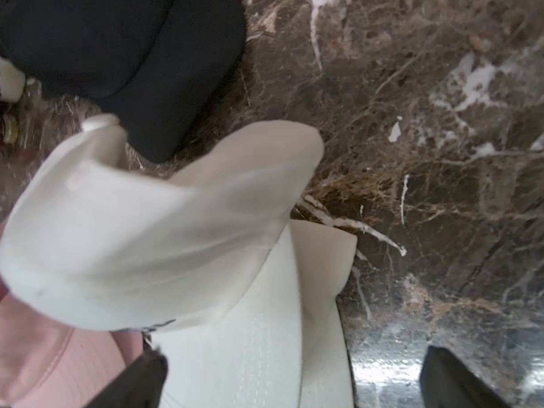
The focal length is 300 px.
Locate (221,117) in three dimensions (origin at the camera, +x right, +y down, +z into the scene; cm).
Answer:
(-4.2, -6.9, 25.7)

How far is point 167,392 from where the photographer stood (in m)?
0.201

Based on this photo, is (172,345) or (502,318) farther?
(172,345)

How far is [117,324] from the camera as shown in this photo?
0.118m

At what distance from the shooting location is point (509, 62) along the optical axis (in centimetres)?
14.5

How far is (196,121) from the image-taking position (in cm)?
27.3

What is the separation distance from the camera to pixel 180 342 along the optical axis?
186 mm

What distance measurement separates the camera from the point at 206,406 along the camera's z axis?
0.572 ft

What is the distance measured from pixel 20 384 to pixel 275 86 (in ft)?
0.965

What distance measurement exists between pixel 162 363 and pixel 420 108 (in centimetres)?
17.2

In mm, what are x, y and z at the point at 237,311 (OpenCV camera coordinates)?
(-17, 52, 161)

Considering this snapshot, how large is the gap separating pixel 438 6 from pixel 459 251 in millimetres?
131

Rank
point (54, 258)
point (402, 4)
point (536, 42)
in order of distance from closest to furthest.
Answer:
point (54, 258), point (536, 42), point (402, 4)

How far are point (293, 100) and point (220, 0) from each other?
0.106 meters

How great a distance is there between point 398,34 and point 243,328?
18.2 centimetres

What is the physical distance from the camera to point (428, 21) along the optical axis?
0.166 metres

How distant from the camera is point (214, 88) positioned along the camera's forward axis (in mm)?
237

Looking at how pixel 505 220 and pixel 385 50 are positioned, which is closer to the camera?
pixel 505 220

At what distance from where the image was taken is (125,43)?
255 millimetres

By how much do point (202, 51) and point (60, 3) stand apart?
0.339 ft

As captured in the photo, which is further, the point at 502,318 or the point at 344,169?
the point at 344,169

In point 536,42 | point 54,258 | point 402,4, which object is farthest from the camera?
point 402,4

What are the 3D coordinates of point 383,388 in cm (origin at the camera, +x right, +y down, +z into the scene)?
(6.8, 10.5, 18.2)
